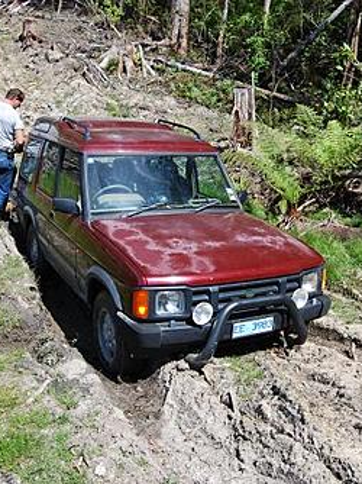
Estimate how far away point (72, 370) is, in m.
5.031
